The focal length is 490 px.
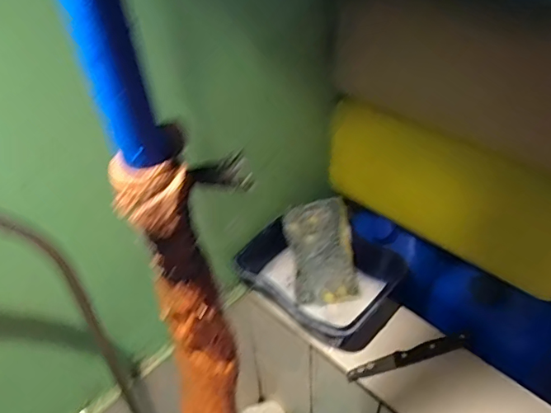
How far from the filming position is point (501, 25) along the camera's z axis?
0.532m

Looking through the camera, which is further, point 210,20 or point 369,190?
point 210,20

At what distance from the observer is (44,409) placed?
63.6 cm

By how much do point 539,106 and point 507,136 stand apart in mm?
64

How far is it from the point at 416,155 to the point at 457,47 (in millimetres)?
135

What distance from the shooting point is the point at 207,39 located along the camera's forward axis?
0.781m

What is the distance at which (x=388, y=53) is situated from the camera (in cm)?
65.5

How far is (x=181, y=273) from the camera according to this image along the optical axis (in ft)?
0.759

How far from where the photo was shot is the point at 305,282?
71.0 cm

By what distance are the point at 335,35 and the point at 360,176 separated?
199mm

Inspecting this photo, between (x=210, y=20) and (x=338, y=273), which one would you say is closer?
(x=338, y=273)

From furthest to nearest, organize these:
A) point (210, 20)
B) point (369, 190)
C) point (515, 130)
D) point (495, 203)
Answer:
point (210, 20) > point (369, 190) > point (515, 130) > point (495, 203)

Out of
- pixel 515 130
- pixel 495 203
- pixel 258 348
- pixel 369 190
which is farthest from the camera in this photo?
pixel 258 348

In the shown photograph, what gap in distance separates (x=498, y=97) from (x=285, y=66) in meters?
0.310

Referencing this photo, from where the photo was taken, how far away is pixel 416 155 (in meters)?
0.611

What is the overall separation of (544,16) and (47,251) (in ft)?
1.660

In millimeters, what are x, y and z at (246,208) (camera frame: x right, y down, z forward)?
(-53, 4, 870)

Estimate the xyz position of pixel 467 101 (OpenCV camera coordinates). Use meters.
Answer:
(0.248, -0.136, 0.641)

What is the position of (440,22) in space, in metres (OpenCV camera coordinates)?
(0.192, -0.215, 0.578)

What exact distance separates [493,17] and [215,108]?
44.7 centimetres

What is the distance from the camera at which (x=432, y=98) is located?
66.8 centimetres

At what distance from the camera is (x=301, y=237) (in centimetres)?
72.0

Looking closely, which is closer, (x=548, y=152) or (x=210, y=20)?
(x=548, y=152)
